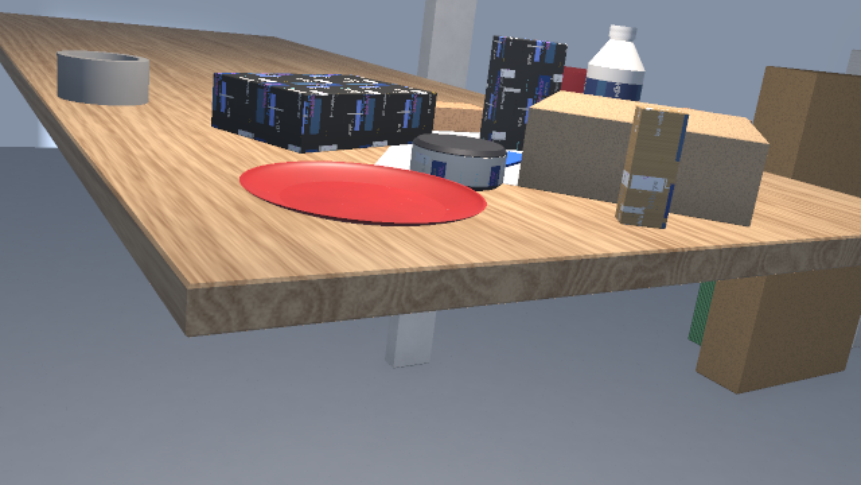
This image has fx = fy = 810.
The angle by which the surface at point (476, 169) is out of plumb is 0 degrees.
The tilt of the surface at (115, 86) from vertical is 0 degrees.
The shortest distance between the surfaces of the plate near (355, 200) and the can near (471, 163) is 0.6 inches.
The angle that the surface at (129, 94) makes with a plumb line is 0 degrees.
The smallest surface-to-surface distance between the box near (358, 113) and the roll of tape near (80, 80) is 5.3 inches.
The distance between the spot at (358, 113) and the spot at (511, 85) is 7.6 inches.
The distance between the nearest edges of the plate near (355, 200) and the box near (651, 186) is 4.5 inches.
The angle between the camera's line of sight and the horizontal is 16 degrees.
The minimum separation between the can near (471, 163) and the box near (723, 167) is 0.6 inches.
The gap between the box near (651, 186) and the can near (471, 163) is 4.2 inches.
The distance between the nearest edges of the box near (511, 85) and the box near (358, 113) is 2.5 inches.
